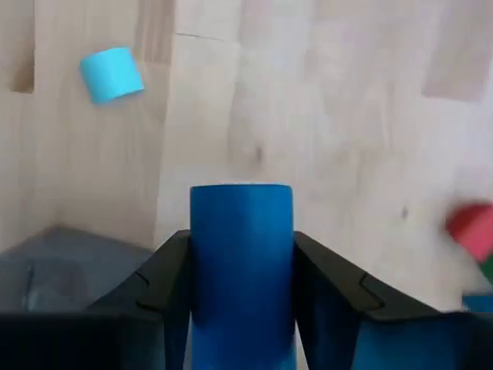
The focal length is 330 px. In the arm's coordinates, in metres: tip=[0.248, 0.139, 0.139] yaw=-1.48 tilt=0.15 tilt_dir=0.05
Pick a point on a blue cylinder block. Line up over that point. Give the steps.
Blue cylinder block: pixel (240, 269)
Where the gripper would land: (240, 243)
Error right in the picture ≈ -0.003 m
Error up in the picture ≈ 0.002 m
Picture right, in the arm's axes = (cos(yaw), sin(yaw)) = (cos(-1.48), sin(-1.48)) = (0.091, -0.996)
Picture up, in the arm's axes = (-sin(yaw), cos(yaw)) = (0.996, 0.091)
Move = error right · picture right + error up · picture up = -0.003 · (0.091, -0.996) + 0.002 · (0.996, 0.091) = (0.002, 0.003) m
Goal = tip + move = (0.248, 0.139) + (0.002, 0.003) = (0.250, 0.142) m
Length of the move = √(0.002² + 0.003²) = 0.004 m
Lined up to begin with (within 0.02 m)? 0.004 < 0.02, so yes
